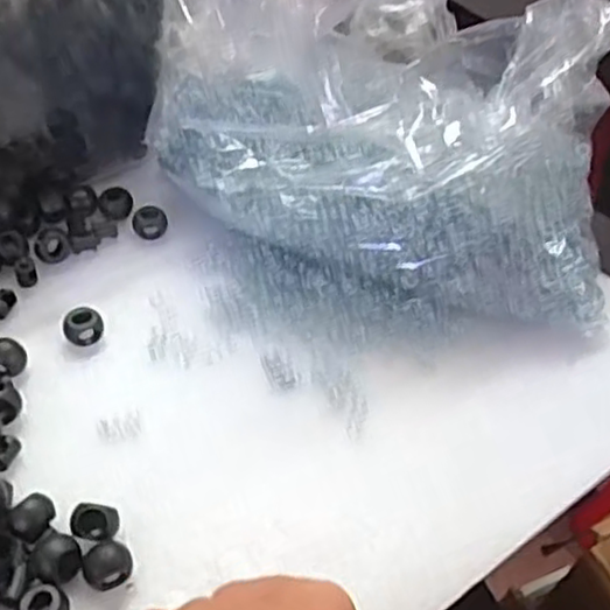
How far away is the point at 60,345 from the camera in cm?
37.3

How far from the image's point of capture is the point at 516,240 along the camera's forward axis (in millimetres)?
370

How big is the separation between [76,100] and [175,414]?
0.170 meters

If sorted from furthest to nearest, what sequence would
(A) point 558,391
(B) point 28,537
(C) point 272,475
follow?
(A) point 558,391
(C) point 272,475
(B) point 28,537

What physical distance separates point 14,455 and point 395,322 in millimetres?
177

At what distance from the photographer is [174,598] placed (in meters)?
0.304

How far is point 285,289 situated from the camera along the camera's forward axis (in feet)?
1.298

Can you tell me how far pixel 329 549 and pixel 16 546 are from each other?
11.6cm

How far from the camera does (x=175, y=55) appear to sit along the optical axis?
42.3cm

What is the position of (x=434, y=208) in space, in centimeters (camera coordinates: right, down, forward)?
(5.7, -4.2, 36.5)

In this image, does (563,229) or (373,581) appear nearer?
(373,581)

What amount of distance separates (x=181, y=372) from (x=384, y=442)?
0.094 meters

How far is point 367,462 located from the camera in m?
0.339

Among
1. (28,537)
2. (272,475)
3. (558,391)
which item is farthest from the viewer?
(558,391)

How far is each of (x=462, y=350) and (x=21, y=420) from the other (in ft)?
0.644

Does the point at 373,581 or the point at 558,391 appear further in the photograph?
the point at 558,391

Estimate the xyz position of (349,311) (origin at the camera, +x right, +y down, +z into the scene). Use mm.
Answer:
(21, 3, 390)

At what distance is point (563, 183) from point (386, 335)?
4.21 inches

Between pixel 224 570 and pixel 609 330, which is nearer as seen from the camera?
pixel 224 570

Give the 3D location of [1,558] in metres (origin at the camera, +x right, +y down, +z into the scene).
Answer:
(-0.109, 0.091, 0.294)

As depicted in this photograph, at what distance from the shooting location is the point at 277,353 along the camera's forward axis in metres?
0.374

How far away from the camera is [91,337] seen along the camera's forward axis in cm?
37.4

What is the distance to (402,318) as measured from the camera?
390mm
